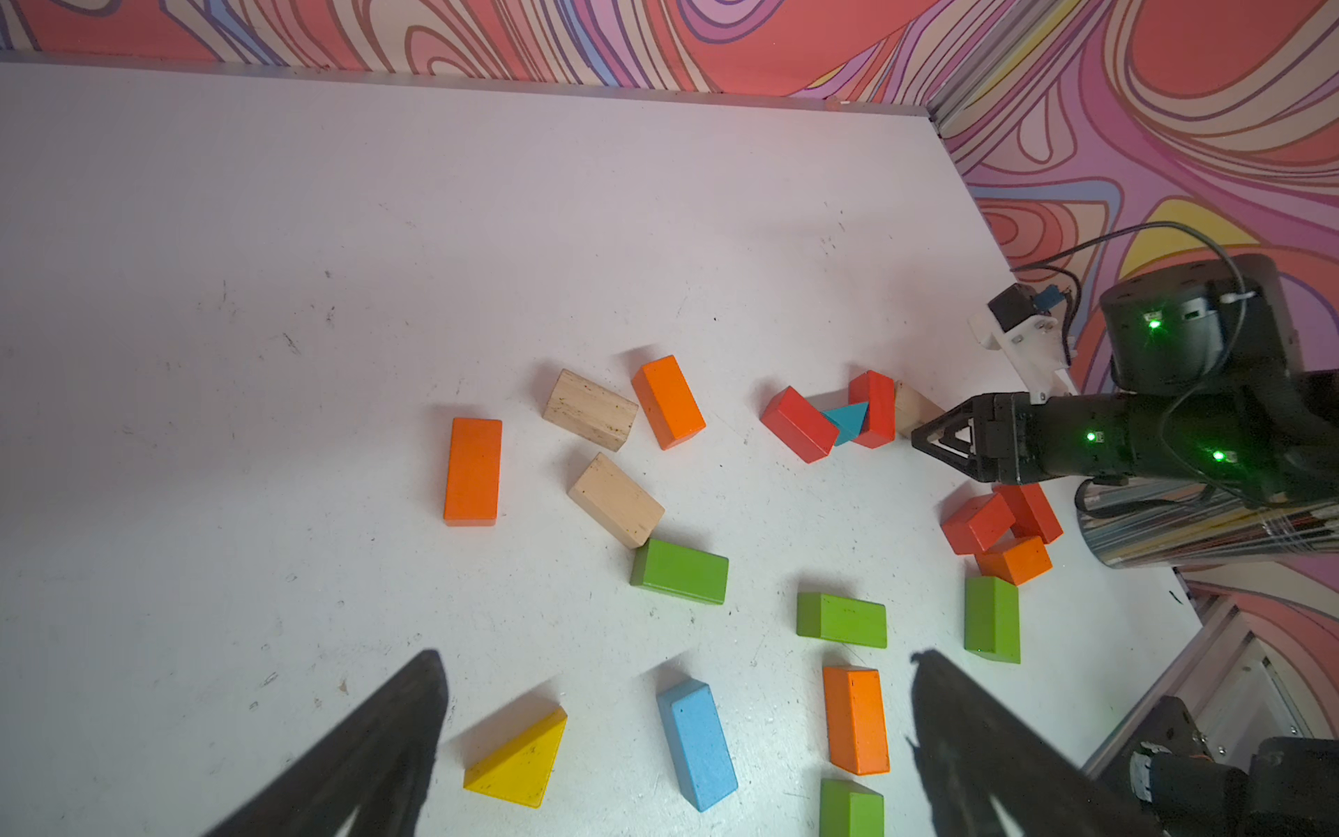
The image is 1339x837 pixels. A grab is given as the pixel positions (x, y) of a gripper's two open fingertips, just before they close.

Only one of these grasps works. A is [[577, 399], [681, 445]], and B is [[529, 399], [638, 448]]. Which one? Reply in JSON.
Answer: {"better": "B", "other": "finger_hits_object"}

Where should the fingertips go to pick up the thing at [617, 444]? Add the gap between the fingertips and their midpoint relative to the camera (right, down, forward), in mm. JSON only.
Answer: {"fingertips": [[536, 398], [636, 438]], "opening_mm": 78, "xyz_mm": [-63, 6, 346]}

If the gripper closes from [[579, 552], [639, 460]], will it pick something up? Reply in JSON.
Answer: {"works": true}

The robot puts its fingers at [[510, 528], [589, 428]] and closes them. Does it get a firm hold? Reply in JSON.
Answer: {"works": false, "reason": "misses"}

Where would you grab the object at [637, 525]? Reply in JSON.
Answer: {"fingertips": [[602, 603], [681, 502]]}

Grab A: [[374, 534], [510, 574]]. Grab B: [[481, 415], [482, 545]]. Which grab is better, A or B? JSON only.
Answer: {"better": "B", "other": "misses"}

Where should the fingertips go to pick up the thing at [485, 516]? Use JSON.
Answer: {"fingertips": [[432, 476], [516, 478]]}

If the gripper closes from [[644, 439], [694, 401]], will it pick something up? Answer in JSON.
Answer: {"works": true}

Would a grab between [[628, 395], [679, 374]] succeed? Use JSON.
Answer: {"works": true}

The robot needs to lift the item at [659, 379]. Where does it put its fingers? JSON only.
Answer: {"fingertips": [[638, 361], [686, 455]]}

